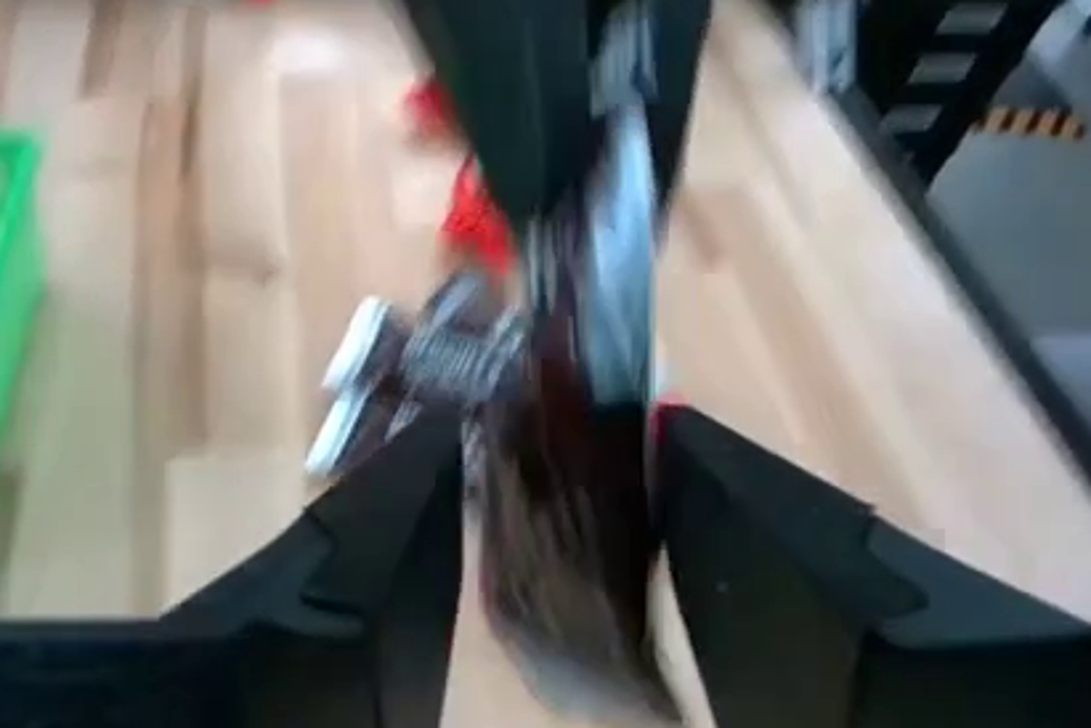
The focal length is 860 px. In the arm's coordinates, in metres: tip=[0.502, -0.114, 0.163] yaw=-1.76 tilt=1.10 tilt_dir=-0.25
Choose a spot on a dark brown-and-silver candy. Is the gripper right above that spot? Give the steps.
Dark brown-and-silver candy: pixel (564, 503)
Where the gripper would land: (564, 441)
Offset right in the picture ≈ -0.001 m
Offset up in the picture ≈ -0.007 m
Picture right, in the arm's axes = (cos(yaw), sin(yaw)) = (cos(-1.76), sin(-1.76)) = (-0.188, -0.982)
Picture up, in the arm's axes = (-sin(yaw), cos(yaw)) = (0.982, -0.188)
Move = offset right × picture right + offset up × picture up = -0.001 × (-0.188, -0.982) + (-0.007) × (0.982, -0.188) = (-0.007, 0.002) m
Target = tip + move = (0.502, -0.114) + (-0.007, 0.002) = (0.495, -0.112) m
Distance to move = √((-0.007)² + 0.002²) = 0.007 m
Lined up (within 0.02 m)? 0.007 < 0.02, so yes
